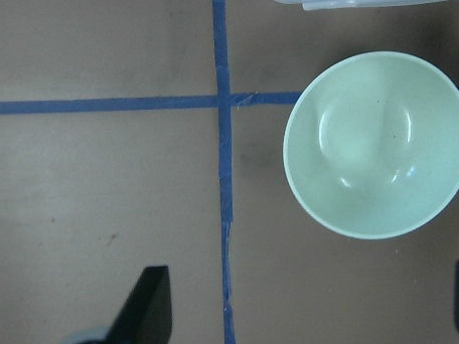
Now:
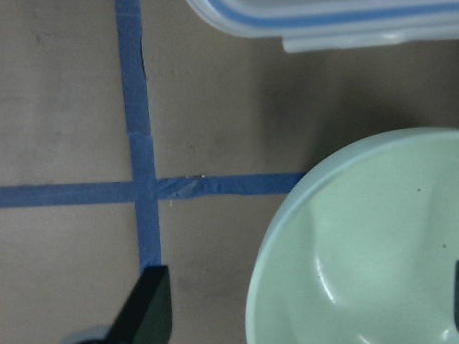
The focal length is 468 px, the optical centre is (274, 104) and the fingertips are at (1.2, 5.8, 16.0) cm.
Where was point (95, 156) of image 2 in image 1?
[197, 80]
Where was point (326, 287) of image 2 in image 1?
[325, 156]
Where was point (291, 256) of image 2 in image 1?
[305, 134]
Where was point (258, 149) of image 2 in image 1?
[286, 77]
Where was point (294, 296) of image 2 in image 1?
[307, 156]
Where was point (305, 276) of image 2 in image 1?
[313, 149]
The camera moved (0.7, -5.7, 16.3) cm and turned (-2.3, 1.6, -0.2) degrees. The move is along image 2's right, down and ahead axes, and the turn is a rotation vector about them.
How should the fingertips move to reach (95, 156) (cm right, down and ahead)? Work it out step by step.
In image 1: (197, 80)
Lens distortion: small
Without the rotation = (197, 80) rotated by (2.3, -1.6, 0.2) degrees = (183, 61)
Parallax in y = 61 - 156 = -95 px
Pixels from centre = 61 - 104 = -43 px
Depth = (focal length × move down - pixels from centre × move ahead) / parallax = (468 × (-5.7) - (-43) × 16.3) / (-95) = (-2667.6 - (-700.9)) / (-95) = -1966.7 / (-95) = 20.7 cm
Right of the camera = (x - centre x) × depth / focal length = (95 - 274) × 20.7 / 468 = -7.9 cm
Down from the camera = (y - centre y) × depth / focal length = (156 - 104) × 20.7 / 468 = 2.3 cm
Offset = (right, down, depth) - fingertips = (-7.9, 2.3, 20.7) - (1.2, 5.8, 16.0) = (-9.1, -3.5, 4.7) cm
Between the fingers? no
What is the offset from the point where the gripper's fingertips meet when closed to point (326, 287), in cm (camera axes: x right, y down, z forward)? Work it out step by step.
In image 1: (325, 156)
Lens distortion: small
Without the rotation = (325, 156) rotated by (2.3, -1.6, 0.2) degrees = (312, 137)
Parallax in y = 137 - 287 = -150 px
Pixels from centre = 137 - 104 = 33 px
Depth = (focal length × move down - pixels from centre × move ahead) / parallax = (468 × (-5.7) - 33 × 16.3) / (-150) = (-2667.6 - 537.9) / (-150) = -3205.5 / (-150) = 21.4 cm
Right of the camera = (x - centre x) × depth / focal length = (326 - 274) × 21.4 / 468 = 2.4 cm
Down from the camera = (y - centre y) × depth / focal length = (287 - 104) × 21.4 / 468 = 8.4 cm
Offset = (right, down, depth) - fingertips = (2.4, 8.4, 21.4) - (1.2, 5.8, 16.0) = (1.2, 2.6, 5.4) cm
Between the fingers? no
